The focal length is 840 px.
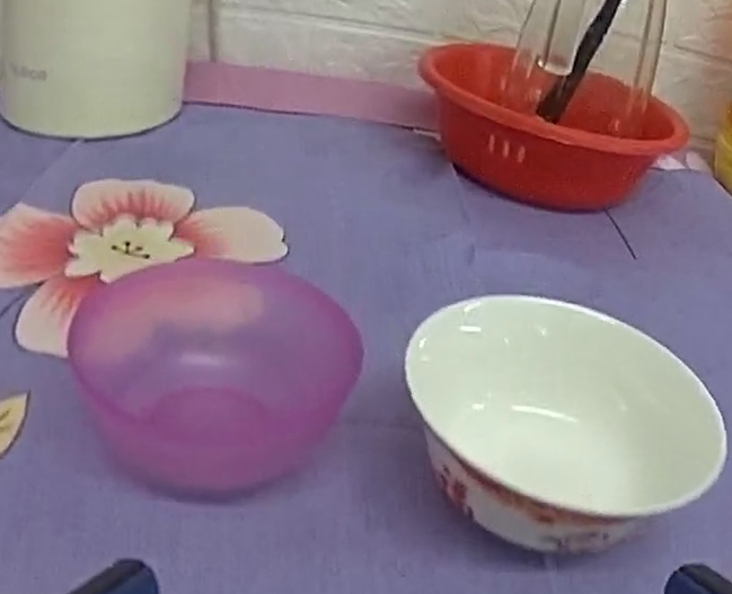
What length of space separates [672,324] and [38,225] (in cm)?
33.1

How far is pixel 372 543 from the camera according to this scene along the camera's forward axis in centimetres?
26.9

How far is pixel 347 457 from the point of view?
0.302m

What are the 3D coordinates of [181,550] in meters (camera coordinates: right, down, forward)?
(-0.059, 0.079, 0.254)

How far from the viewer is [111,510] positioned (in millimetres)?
262

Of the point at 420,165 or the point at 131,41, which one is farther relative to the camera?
the point at 420,165

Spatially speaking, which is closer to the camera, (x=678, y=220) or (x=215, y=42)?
(x=678, y=220)

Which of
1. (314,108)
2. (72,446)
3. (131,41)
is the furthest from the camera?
(314,108)

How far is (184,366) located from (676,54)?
51.3cm

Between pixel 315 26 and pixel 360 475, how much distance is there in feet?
1.388

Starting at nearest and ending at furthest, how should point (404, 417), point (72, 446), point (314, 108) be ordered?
point (72, 446)
point (404, 417)
point (314, 108)

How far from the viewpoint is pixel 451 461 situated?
25.1 centimetres

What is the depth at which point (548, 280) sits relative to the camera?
0.434 metres

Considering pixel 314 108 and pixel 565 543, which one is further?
pixel 314 108

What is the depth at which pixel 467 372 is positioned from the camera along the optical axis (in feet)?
0.996

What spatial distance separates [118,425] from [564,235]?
0.321 meters

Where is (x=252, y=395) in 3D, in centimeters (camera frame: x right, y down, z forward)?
(-4.4, 3.7, 32.1)

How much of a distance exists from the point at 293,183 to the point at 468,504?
274mm

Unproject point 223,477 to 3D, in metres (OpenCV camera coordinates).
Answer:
(-0.046, 0.057, 0.262)

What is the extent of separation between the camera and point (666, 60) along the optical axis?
65.0 centimetres

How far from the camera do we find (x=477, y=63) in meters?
0.580

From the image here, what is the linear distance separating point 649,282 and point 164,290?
28.0cm

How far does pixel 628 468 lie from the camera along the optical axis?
294 mm
